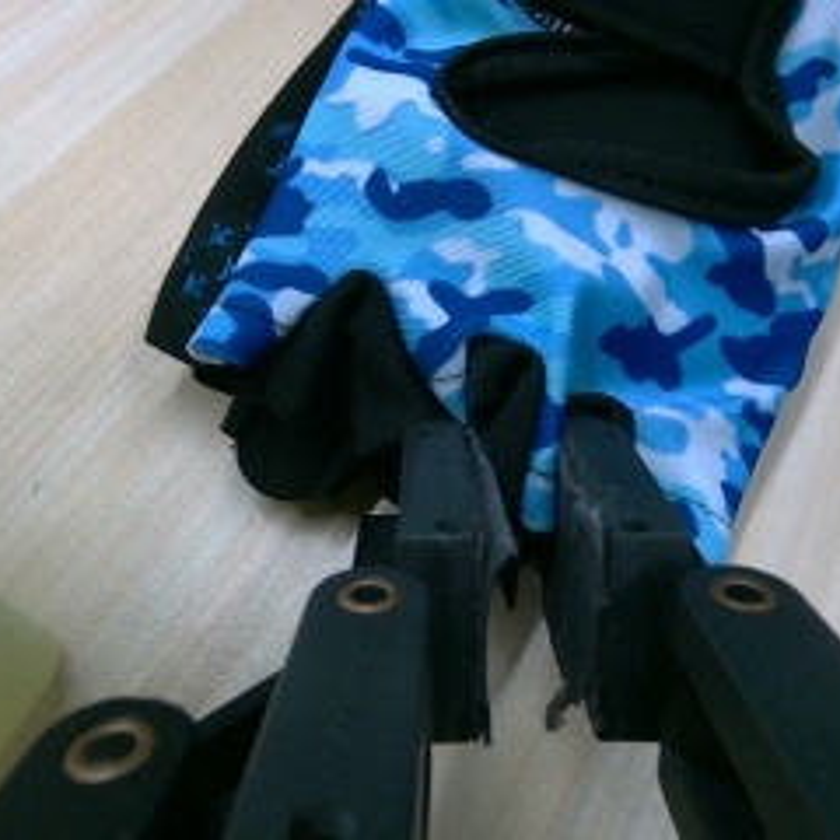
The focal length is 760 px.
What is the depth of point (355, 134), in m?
0.094
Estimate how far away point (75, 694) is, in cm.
10.6
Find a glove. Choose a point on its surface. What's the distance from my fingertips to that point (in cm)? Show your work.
Where the fingertips would meet: pixel (513, 470), depth ≈ 11.4 cm
Glove: pixel (554, 225), depth ≈ 9.3 cm
Ahead = object depth - fingertip depth = 9.3 - 11.4 = -2.1 cm
Right of the fingertips ≈ 0.3 cm
Down from the fingertips ≈ -3.1 cm
Straight-line distance = √(ahead² + right² + down²) = √((-2.1)² + 0.3² + (-3.1)²) = 3.8 cm
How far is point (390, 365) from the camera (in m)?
0.094
